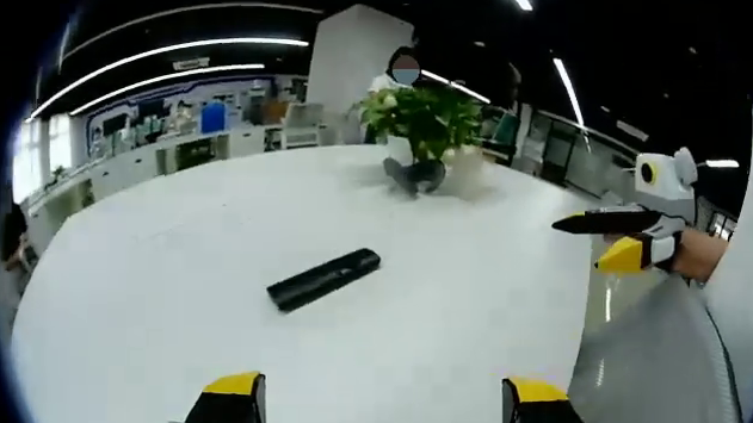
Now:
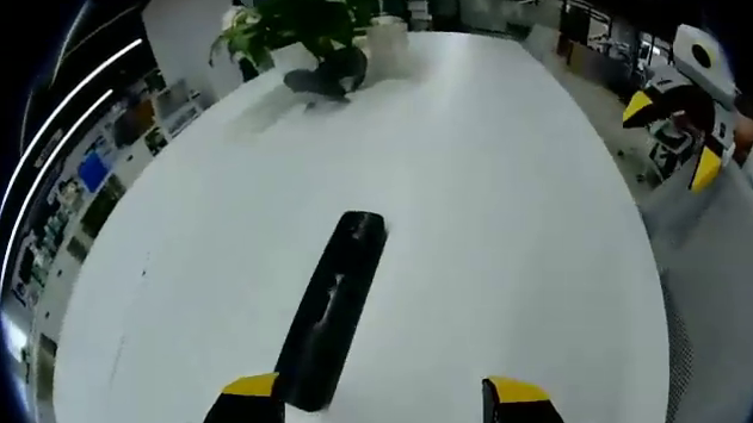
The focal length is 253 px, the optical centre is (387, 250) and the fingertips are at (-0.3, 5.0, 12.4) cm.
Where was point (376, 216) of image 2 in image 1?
[378, 258]
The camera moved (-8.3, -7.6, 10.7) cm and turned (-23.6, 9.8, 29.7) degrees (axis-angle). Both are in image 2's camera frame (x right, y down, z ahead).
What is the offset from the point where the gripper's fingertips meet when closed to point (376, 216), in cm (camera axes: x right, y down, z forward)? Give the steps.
Same point in image 1: (378, 258)
Lens distortion: small
Without the rotation = (378, 258) rotated by (23.6, -9.8, -29.7) degrees = (310, 169)
Disparity in x = 310 - 376 = -66 px
Pixels from centre = 310 - 387 = -77 px
Depth = (focal length * move right - pixels from centre * move ahead) / disparity = (253 * (-8.3) - (-77) * 10.7) / (-66) = (-2099.9 - (-823.9)) / (-66) = -1276 / (-66) = 19.3 cm
Right of the camera = (x - centre x) * depth / focal length = (376 - 387) * 19.3 / 253 = -0.8 cm
Down from the camera = (y - centre y) * depth / focal length = (216 - 250) * 19.3 / 253 = -2.6 cm
Offset = (right, down, depth) - fingertips = (-0.8, -2.6, 19.3) - (-0.3, 5.0, 12.4) = (-0.5, -7.6, 6.9) cm
Between the fingers? no
